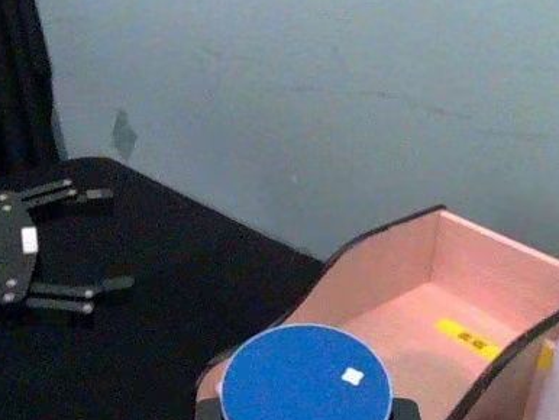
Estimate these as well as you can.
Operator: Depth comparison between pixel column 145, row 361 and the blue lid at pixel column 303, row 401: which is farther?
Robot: Pixel column 145, row 361.
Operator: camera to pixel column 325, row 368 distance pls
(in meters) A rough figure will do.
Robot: 0.15 meters.
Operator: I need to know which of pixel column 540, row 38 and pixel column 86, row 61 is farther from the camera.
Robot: Pixel column 86, row 61.
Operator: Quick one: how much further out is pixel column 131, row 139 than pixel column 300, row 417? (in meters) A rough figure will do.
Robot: 0.65 meters.
